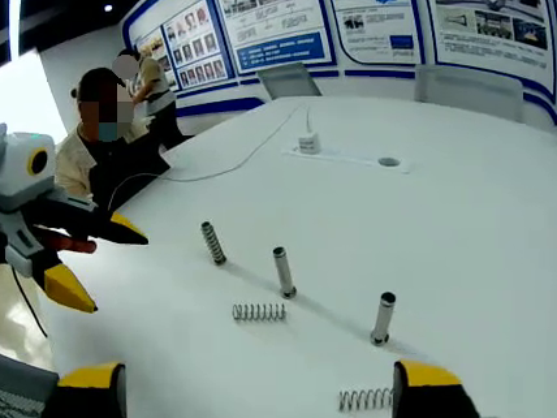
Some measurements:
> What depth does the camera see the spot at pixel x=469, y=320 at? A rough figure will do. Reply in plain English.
20 centimeters from the camera.
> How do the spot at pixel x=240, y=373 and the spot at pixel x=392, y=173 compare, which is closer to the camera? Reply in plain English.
The spot at pixel x=240, y=373 is nearer the lens.
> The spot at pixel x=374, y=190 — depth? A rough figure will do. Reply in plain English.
Maybe 41 centimeters.
